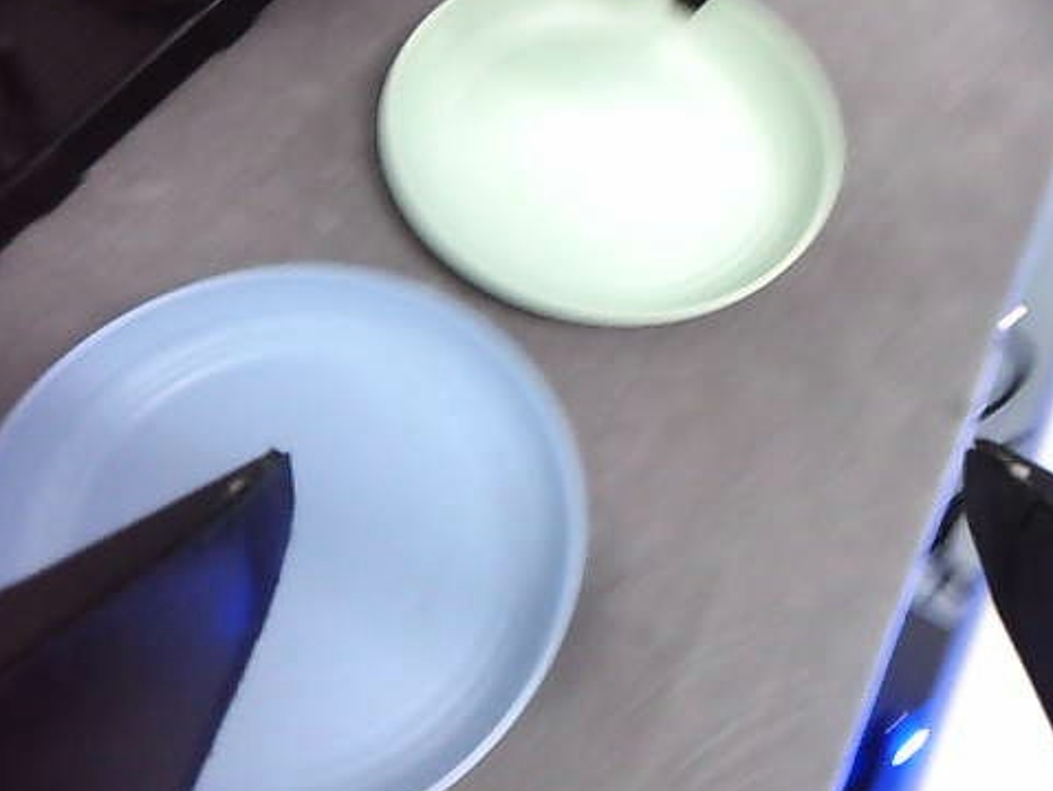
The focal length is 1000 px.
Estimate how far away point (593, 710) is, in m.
0.342
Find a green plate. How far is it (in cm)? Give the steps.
Position in the image: (617, 159)
Edge pixels: (380, 139), (842, 139)
Size in pixels = 842 − 380 = 462 px
True size ≈ 21.1 cm
Depth = focal length × true size ÷ size in pixels = 1000 × 21.1 ÷ 462 = 45.7 cm
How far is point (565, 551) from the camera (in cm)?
34.6
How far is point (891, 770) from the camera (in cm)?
36.0
